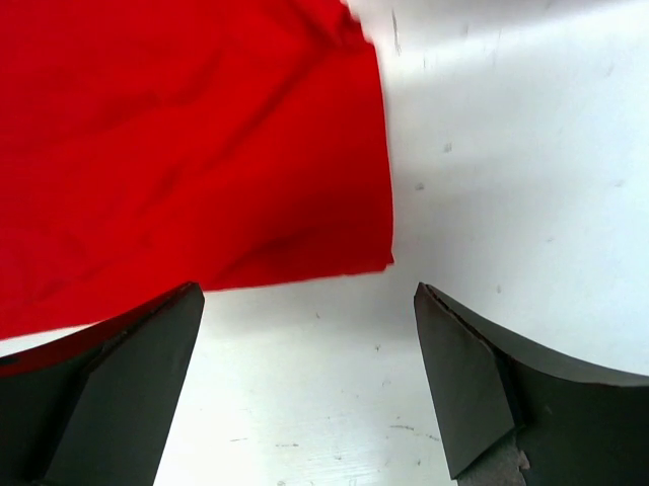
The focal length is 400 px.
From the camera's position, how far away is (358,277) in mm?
216

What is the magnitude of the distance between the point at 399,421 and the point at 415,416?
0.037 ft

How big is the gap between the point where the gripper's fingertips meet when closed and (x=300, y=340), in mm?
94

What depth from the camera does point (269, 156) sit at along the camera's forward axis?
188 mm

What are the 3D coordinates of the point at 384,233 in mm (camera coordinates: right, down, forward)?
(31, -8, 204)

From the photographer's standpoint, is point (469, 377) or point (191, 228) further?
point (191, 228)

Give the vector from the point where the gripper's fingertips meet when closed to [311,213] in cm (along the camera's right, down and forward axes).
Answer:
(0.0, -3.5, 5.0)

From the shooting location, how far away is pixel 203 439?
10.74 inches

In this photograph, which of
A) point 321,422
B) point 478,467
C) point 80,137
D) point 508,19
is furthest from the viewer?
point 321,422

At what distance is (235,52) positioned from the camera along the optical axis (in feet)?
0.56

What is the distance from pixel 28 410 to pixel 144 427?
45mm

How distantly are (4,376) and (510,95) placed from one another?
0.642 feet

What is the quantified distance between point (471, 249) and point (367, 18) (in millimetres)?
120

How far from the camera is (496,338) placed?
9.2 centimetres

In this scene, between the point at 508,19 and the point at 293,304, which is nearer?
the point at 508,19

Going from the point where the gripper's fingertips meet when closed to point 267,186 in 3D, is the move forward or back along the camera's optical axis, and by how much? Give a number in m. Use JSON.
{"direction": "forward", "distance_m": 0.045}

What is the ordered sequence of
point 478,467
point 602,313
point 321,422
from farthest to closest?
1. point 321,422
2. point 602,313
3. point 478,467

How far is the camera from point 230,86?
17.7 centimetres

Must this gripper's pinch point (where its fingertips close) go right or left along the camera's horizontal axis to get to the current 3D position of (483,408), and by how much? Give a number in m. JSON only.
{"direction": "right", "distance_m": 0.041}

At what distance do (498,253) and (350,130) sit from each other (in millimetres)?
100

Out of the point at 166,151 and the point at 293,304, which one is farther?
the point at 293,304

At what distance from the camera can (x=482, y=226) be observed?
0.20 m

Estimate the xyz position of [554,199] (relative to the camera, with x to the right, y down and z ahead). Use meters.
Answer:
(0.113, -0.024, 0.194)

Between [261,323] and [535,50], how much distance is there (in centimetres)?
19.1

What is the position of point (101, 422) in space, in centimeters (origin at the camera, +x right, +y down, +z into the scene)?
(-4.7, 3.7, 8.3)

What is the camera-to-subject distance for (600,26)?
16.3 cm

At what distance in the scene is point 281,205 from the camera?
0.20 meters
